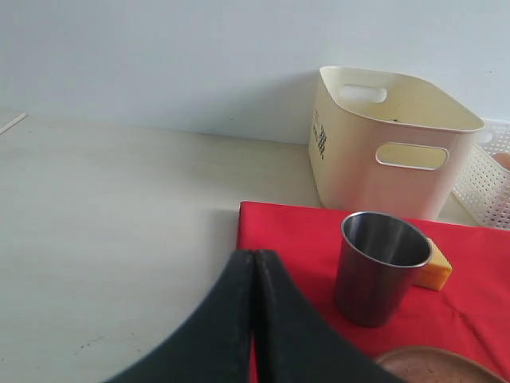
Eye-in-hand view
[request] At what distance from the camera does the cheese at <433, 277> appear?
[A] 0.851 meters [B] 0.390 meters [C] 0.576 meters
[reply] [B]
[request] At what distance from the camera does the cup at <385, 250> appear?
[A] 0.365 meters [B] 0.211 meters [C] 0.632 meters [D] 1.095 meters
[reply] [A]
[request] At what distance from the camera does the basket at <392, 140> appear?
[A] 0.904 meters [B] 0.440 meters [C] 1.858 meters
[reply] [B]
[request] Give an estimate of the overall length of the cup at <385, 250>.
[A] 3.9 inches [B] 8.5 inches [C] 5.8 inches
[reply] [A]
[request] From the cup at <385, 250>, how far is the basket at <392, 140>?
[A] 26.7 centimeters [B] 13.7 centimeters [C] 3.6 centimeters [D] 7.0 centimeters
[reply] [B]
